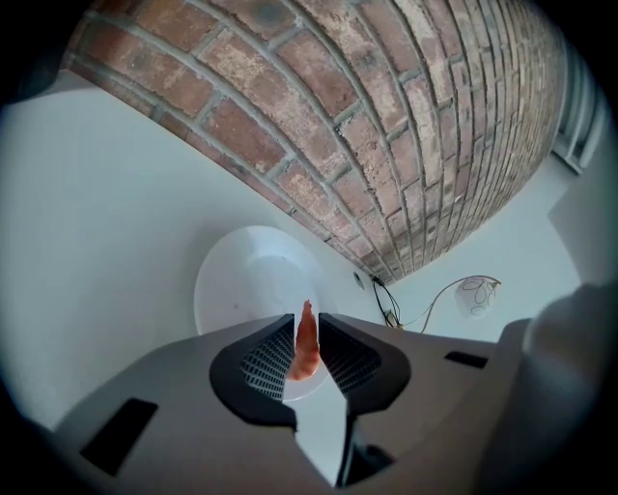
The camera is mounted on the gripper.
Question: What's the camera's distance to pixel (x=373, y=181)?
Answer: ~0.230 metres

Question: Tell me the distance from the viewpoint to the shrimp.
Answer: ~0.098 metres

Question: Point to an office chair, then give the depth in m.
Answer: Not found

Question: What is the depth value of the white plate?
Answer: ~0.121 metres

